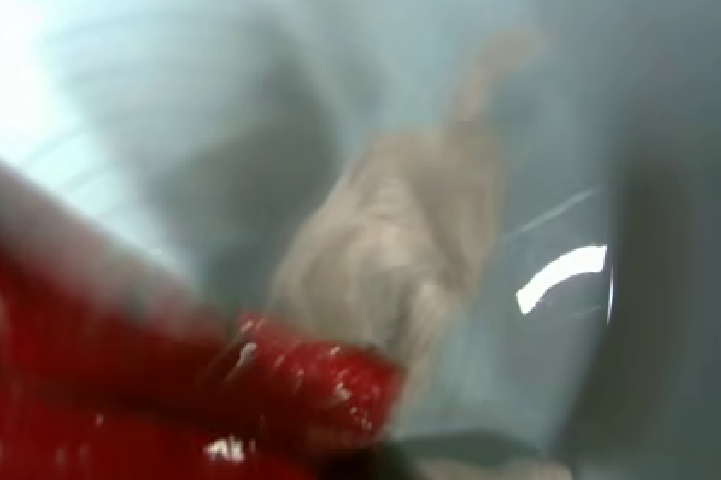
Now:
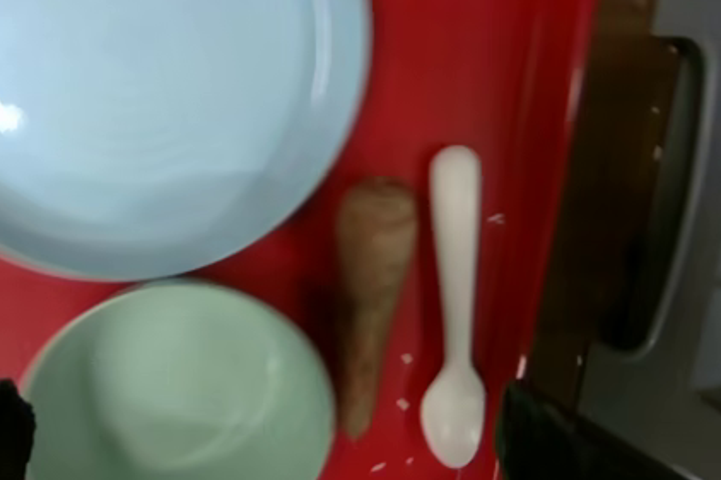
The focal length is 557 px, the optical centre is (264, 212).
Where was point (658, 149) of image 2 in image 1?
out of view
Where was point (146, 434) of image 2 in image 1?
out of view
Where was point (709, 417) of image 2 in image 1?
out of view
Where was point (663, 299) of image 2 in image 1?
out of view
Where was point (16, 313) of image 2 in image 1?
out of view
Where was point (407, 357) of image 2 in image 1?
out of view
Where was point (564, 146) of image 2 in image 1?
out of view
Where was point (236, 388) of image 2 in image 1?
out of view
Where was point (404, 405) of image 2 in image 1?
out of view
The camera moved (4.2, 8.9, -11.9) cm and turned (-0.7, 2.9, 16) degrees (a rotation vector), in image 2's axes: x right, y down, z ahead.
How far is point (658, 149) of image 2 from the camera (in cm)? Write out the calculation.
Match in image 1: out of view, so can't triangulate
Estimated depth: about 26.8 cm
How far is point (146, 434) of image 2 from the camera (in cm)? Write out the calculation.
Match in image 1: out of view, so can't triangulate
Estimated depth: about 25.2 cm
